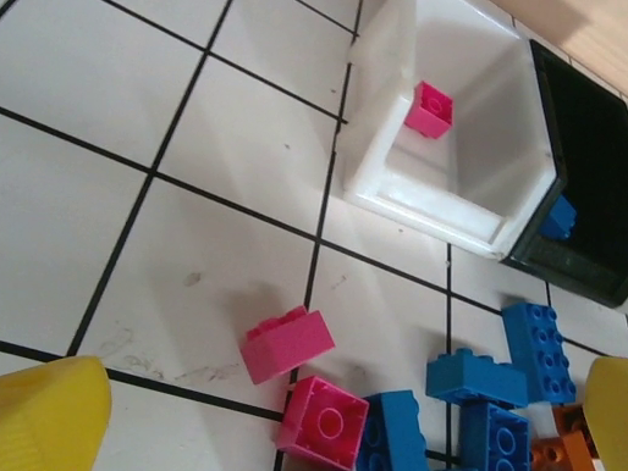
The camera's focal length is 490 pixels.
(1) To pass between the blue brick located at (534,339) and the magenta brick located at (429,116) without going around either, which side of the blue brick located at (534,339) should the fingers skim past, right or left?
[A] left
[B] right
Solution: A
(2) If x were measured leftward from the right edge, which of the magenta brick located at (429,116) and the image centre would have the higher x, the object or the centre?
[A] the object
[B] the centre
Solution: B
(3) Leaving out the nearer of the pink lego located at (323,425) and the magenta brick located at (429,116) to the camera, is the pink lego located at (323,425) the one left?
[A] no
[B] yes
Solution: A
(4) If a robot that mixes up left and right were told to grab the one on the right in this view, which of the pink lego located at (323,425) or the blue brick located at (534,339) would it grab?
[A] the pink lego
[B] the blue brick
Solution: A
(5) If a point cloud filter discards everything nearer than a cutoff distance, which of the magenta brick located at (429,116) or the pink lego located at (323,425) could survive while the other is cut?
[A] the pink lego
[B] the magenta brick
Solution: B
